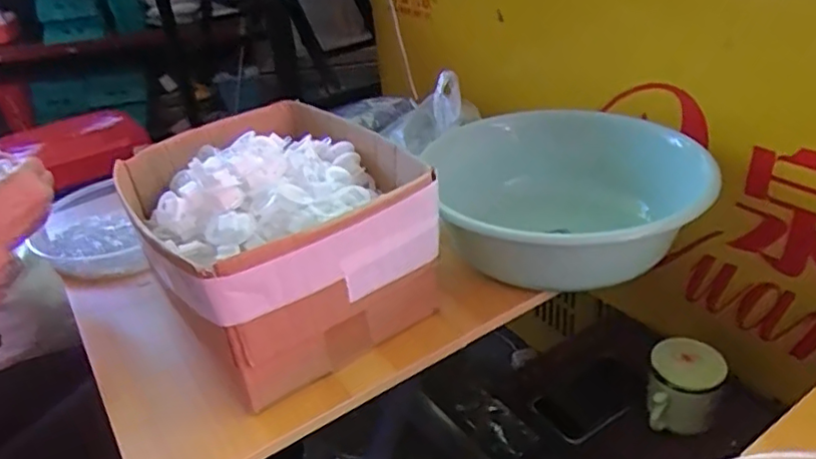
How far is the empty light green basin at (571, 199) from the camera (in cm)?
68.1
